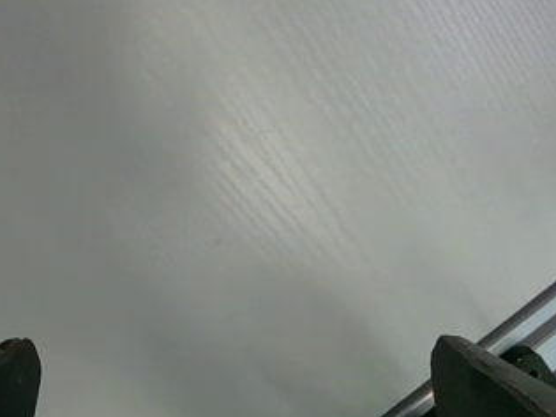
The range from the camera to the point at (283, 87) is 31 cm.
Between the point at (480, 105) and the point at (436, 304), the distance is 10 cm.
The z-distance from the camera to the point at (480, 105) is 34 cm.
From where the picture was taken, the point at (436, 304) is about 36 cm away.
